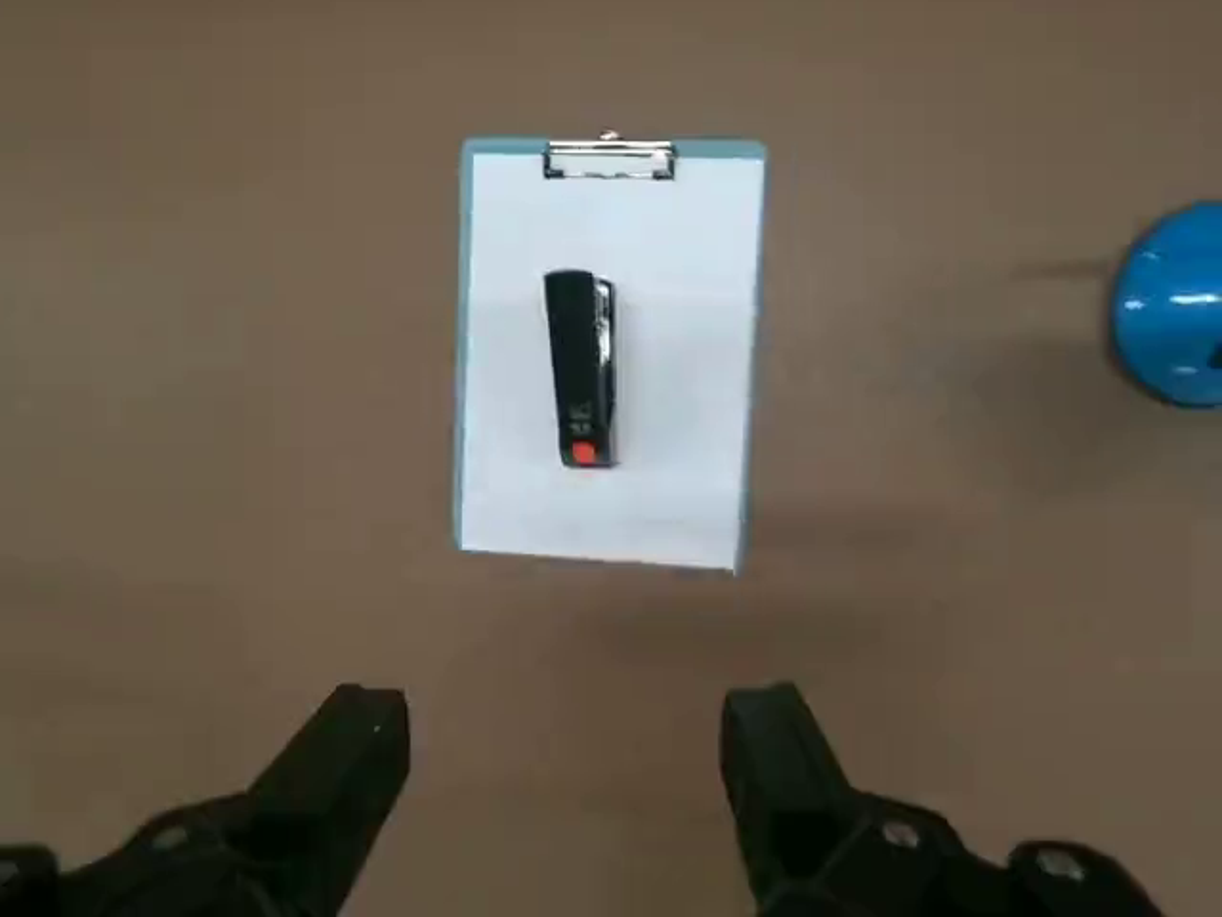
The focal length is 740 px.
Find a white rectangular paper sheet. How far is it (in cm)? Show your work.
Position in the image: (676, 243)
Endpoints: (591, 556), (613, 180)
Size in pixels = √((613 − 591)² + (556 − 180)²) = 377 px
Physical size ≈ 27.7 cm
Distance from the camera = focal length × physical size / size in pixels = 740 × 27.7 / 377 = 54.4 cm
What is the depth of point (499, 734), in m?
0.586
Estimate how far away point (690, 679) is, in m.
0.565
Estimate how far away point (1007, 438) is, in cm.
52.4
